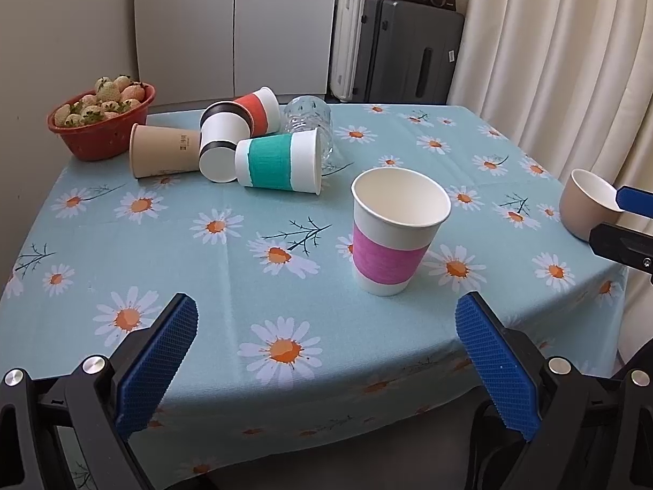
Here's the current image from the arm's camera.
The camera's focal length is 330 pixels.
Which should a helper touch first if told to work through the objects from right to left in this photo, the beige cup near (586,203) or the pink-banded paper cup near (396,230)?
the beige cup

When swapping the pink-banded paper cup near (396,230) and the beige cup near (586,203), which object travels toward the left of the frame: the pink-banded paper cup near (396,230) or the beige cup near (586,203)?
the beige cup

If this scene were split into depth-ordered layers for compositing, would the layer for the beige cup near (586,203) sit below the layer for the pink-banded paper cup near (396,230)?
yes

